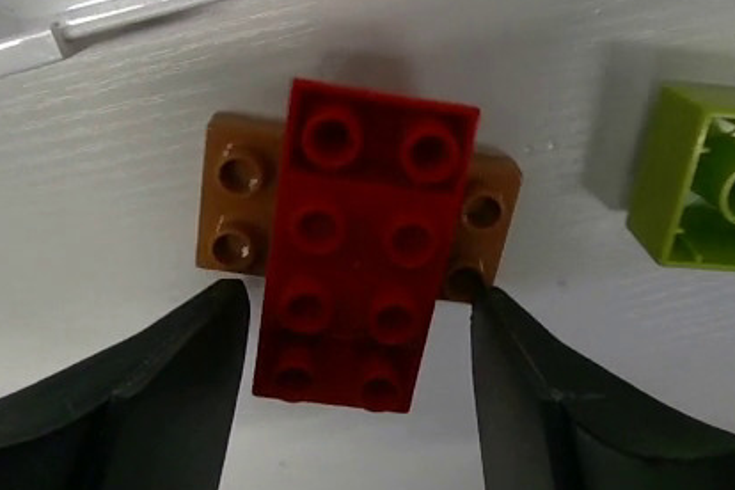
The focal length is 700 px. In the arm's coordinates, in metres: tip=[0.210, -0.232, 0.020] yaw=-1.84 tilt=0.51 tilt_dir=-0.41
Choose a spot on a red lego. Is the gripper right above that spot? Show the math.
Red lego: at (371, 162)
Spot straight below the gripper: (350, 299)
Error right in the image ≈ 0.004 m
Error up in the image ≈ 0.035 m
Image right, in the arm's axes = (cos(yaw), sin(yaw)) = (cos(-1.84), sin(-1.84)) = (-0.266, -0.964)
Image up, in the arm's axes = (-sin(yaw), cos(yaw)) = (0.964, -0.266)
Move = error right × image right + error up × image up = 0.004 × (-0.266, -0.964) + 0.035 × (0.964, -0.266) = (0.033, -0.013) m
Target = tip + move = (0.210, -0.232) + (0.033, -0.013) = (0.243, -0.245) m
Length of the move = √(0.033² + (-0.013)²) = 0.035 m
Lined up (within 0.02 m)? 0.035 ≥ 0.02, so no
